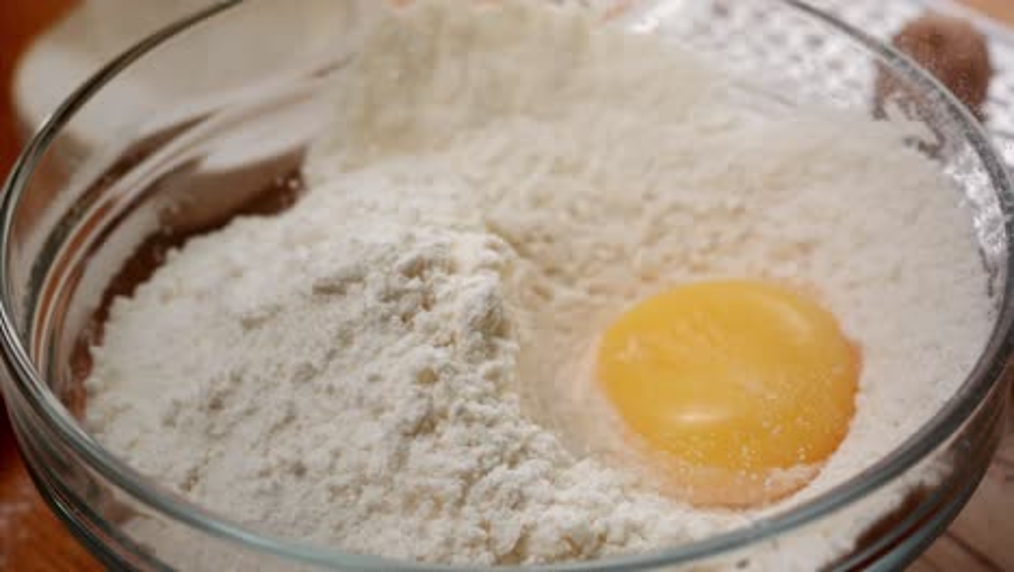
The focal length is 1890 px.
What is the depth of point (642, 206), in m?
0.348
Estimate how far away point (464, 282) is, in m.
0.309
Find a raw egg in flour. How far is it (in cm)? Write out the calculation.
Position in the image: (731, 388)
Endpoints: (599, 352), (850, 421)
Span in pixels = sqrt((850 - 599)^2 + (421 - 352)^2) = 260 px
Physical span: about 4.3 cm
Depth = focal length * physical span / span in pixels = 1890 * 4.3 / 260 = 31.3 cm
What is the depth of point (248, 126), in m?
0.383
